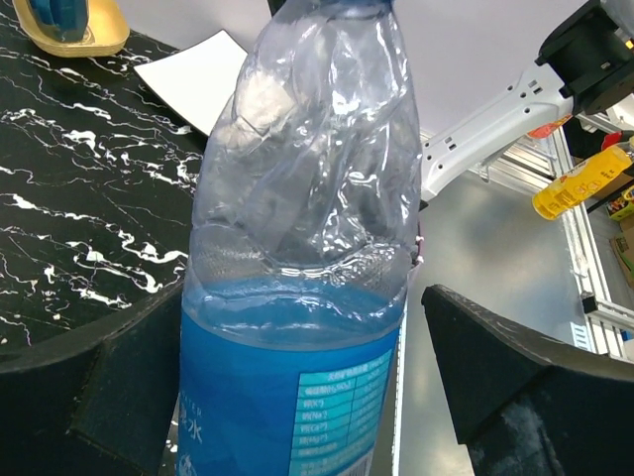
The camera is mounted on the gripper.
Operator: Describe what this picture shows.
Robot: A crumpled clear bottle with a blue label is held up close between two dark gripper jaws, with a black and white veined surface on the left and a white robot arm and a yellow item in the background.
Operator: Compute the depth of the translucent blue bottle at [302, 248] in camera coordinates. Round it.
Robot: 10cm, roughly.
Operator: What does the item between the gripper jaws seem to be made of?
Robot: Thin clear plastic
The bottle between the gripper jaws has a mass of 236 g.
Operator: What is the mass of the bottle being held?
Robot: The bottle has a mass of 236 g.
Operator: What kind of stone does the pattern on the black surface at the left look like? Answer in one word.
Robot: Marble
